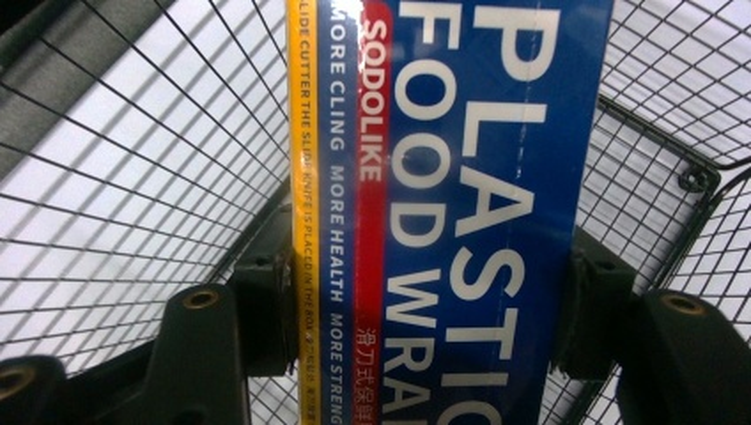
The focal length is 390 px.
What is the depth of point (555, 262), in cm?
6.4
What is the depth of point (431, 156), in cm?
5.8
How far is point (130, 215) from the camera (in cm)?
14.3
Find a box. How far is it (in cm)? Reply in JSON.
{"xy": [445, 89], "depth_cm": 5.6}
